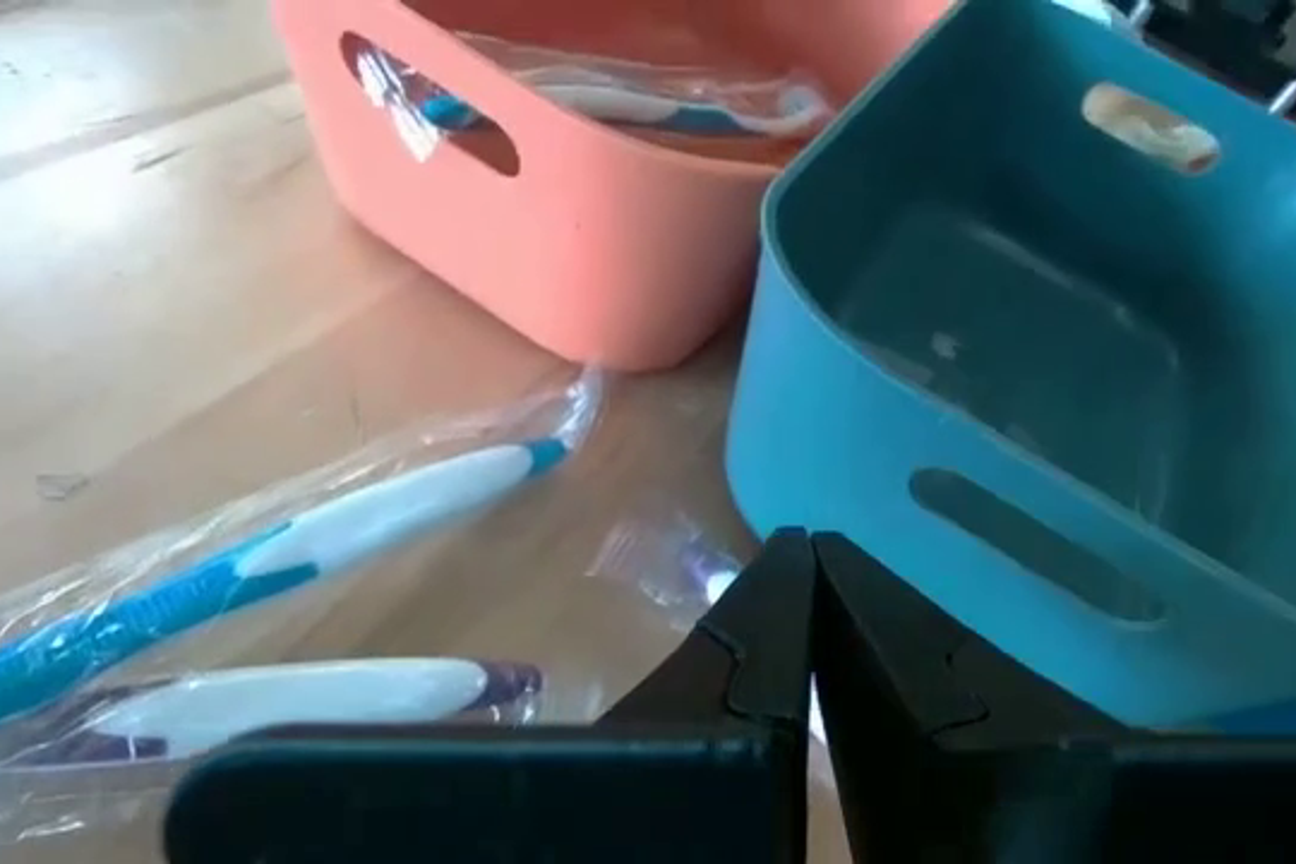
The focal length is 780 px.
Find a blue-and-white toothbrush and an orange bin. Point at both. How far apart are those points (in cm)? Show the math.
Blue-and-white toothbrush: pixel (404, 505), depth ≈ 16.4 cm
Orange bin: pixel (586, 224), depth ≈ 16.4 cm
Difference across the image ≈ 7.1 cm
Depth difference = 16.4 − 16.4 = 0.0 cm
Total distance = √(difference across the image² + depth difference²) = √(7.1² + 0.0²) = 7.1 cm
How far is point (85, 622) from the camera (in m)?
0.130
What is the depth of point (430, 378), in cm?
19.8
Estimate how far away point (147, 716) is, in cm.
13.0
